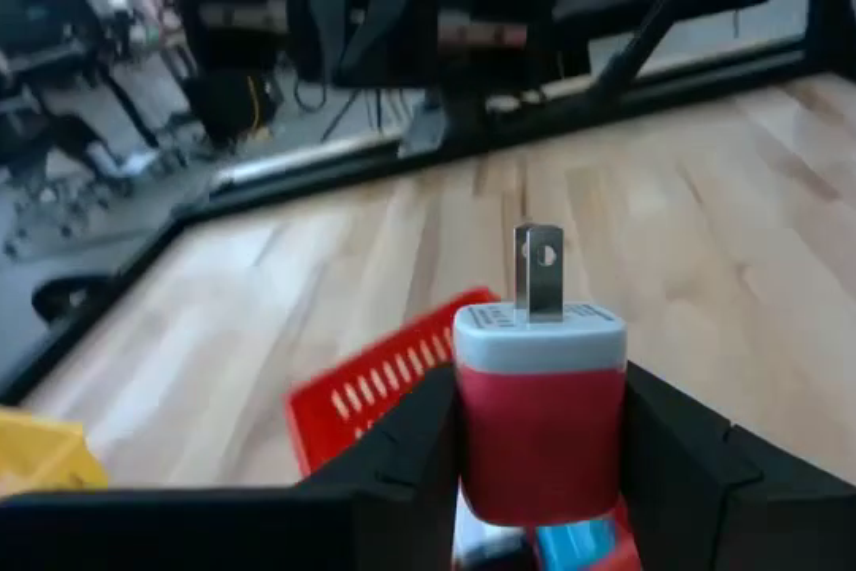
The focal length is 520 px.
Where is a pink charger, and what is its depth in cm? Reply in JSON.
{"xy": [539, 346], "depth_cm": 8.1}
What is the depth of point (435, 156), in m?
0.551
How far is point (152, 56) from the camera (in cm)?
373.7
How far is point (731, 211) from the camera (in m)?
0.357
